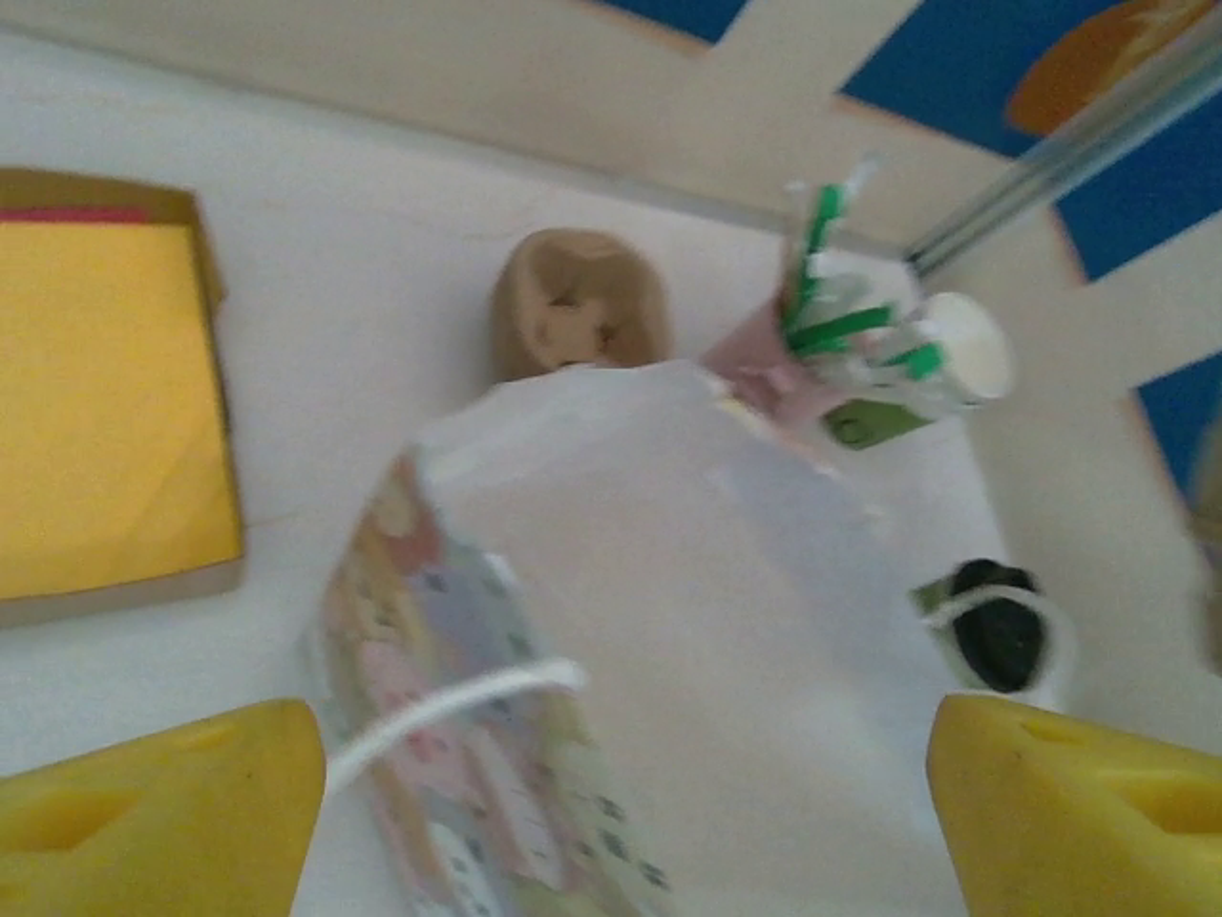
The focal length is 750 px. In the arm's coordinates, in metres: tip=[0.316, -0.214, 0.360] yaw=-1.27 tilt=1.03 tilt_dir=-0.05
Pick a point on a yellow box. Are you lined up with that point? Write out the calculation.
Yellow box: at (105, 409)
Where the gripper would land, going straight down: (271, 820)
Error right in the picture ≈ -0.116 m
Error up in the picture ≈ 0.183 m
Picture right, in the arm's axes = (cos(yaw), sin(yaw)) = (cos(-1.27), sin(-1.27)) = (0.296, -0.955)
Picture up, in the arm's axes = (-sin(yaw), cos(yaw)) = (0.955, 0.296)
Move = error right × picture right + error up × picture up = -0.116 × (0.296, -0.955) + 0.183 × (0.955, 0.296) = (0.140, 0.165) m
Target = tip + move = (0.316, -0.214) + (0.140, 0.165) = (0.456, -0.049) m
Length of the move = √(0.140² + 0.165²) = 0.216 m
Lined up (within 0.02 m)? 0.216 ≥ 0.02, so no
